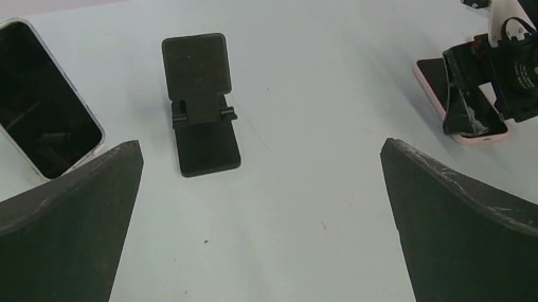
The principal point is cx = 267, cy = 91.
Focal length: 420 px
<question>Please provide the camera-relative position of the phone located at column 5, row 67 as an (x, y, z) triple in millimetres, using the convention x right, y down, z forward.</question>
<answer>(-233, -21, 365)</answer>
